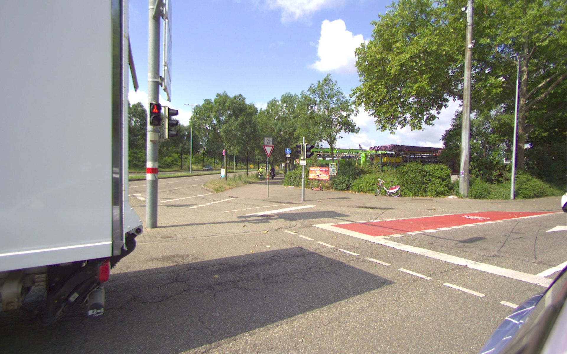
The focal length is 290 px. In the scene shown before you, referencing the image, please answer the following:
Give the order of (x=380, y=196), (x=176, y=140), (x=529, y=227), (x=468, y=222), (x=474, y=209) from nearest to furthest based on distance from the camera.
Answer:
(x=529, y=227) < (x=468, y=222) < (x=474, y=209) < (x=380, y=196) < (x=176, y=140)

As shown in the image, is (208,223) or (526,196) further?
(526,196)

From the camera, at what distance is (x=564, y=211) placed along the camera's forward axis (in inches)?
533

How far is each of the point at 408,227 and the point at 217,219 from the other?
5869 millimetres

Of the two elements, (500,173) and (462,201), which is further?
(500,173)

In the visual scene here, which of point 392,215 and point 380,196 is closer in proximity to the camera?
point 392,215

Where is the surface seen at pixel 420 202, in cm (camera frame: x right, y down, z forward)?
(769, 152, 1600)

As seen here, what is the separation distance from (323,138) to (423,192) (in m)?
7.19

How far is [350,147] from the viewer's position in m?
33.4

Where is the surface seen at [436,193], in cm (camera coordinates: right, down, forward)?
(979, 117, 1830)

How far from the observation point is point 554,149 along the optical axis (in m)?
23.9

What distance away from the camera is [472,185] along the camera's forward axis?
1790 centimetres

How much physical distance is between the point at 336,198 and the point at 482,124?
11193mm

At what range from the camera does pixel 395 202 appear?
1603cm

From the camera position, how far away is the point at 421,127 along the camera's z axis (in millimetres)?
19529

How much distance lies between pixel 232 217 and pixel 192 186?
56.5 ft

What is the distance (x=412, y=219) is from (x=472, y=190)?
1001 centimetres

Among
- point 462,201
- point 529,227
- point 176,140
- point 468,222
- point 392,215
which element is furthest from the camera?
point 176,140

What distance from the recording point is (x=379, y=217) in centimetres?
1081

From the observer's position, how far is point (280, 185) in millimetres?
26989

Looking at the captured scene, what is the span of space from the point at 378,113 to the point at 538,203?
10.7 m

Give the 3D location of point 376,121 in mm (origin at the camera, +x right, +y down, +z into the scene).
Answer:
(7257, -3812, 22045)

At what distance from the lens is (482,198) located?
17.7m
